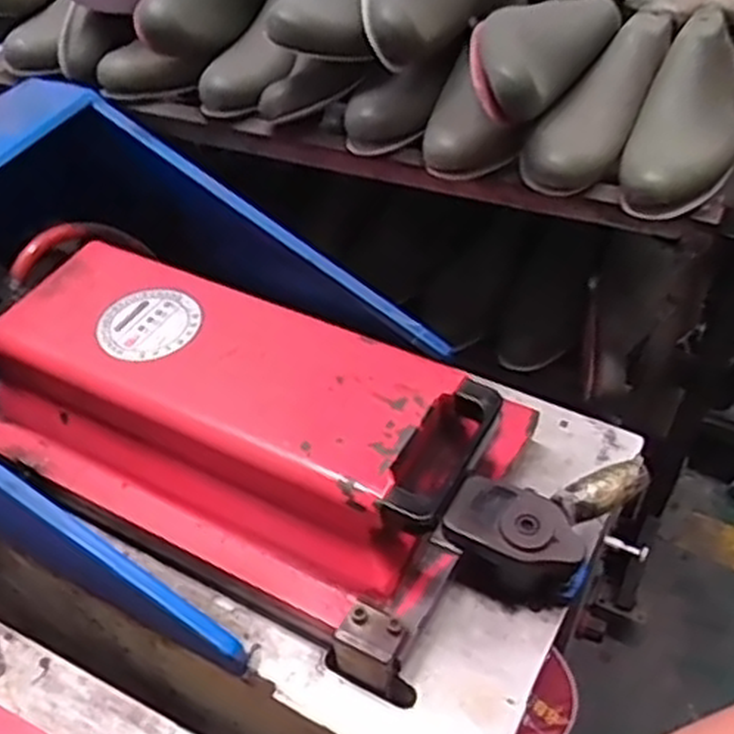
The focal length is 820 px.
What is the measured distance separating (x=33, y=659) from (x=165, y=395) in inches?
9.61

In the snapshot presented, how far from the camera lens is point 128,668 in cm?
80.7

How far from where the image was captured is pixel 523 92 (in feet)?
2.353

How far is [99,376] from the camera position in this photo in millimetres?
710

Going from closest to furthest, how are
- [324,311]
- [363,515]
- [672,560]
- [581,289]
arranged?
[363,515] < [324,311] < [581,289] < [672,560]

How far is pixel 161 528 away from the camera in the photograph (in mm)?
703

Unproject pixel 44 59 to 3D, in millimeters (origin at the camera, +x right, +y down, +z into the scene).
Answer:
(-364, -346, 936)

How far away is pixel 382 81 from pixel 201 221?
25.5cm

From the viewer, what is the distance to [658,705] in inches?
58.03

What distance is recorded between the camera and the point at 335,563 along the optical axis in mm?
651

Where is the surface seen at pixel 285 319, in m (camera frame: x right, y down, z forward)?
(-0.076, -0.043, 0.758)

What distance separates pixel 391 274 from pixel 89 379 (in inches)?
20.92

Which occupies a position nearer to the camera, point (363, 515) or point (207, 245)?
point (363, 515)

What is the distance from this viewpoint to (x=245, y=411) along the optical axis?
26.69 inches

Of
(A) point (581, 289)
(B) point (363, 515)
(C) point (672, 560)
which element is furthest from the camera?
(C) point (672, 560)

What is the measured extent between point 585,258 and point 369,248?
28.7 centimetres

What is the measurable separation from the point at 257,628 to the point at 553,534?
0.844 feet

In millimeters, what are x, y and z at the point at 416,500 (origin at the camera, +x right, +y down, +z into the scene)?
(37, 100, 611)

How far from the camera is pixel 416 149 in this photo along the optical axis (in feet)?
2.716

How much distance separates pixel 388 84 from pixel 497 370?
336 millimetres

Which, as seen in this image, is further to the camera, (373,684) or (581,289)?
(581,289)

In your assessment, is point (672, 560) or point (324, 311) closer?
point (324, 311)

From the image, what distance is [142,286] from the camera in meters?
0.798
